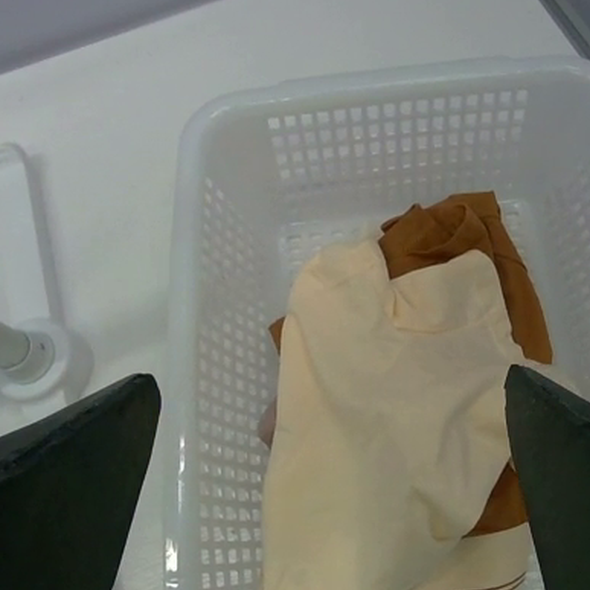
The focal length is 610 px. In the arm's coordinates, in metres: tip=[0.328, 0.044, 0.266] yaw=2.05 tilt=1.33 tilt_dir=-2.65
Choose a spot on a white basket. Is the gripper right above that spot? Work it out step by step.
White basket: pixel (363, 107)
Going straight down, the gripper lands at: (371, 496)
Error right in the picture ≈ 0.003 m
Error up in the picture ≈ 0.225 m
Picture right, in the arm's axes = (cos(yaw), sin(yaw)) = (cos(2.05), sin(2.05)) = (-0.461, 0.887)
Picture up, in the arm's axes = (-sin(yaw), cos(yaw)) = (-0.887, -0.461)
Move = error right · picture right + error up · picture up = 0.003 · (-0.461, 0.887) + 0.225 · (-0.887, -0.461) = (-0.201, -0.101) m
New position = tip + move = (0.328, 0.044) + (-0.201, -0.101) = (0.127, -0.057) m
Distance to move = √((-0.201)² + (-0.101)²) = 0.225 m
Lined up (within 0.02 m)? 0.225 ≥ 0.02, so no
